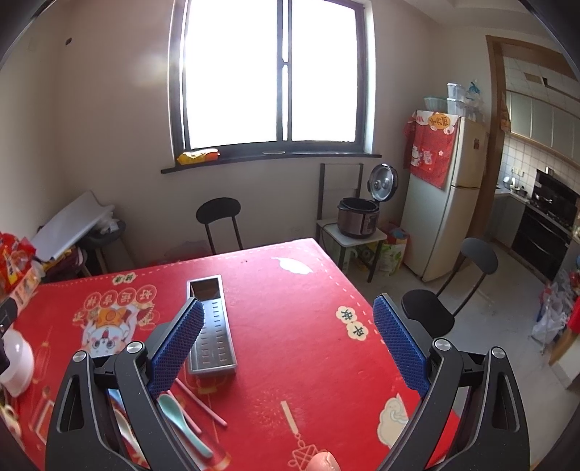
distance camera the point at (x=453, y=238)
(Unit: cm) 144.8
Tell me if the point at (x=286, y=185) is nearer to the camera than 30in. Nope
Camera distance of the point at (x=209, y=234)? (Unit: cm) 112.9
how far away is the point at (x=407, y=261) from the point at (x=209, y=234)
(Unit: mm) 1629
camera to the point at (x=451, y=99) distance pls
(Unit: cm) 98.5
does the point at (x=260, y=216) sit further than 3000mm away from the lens Nope
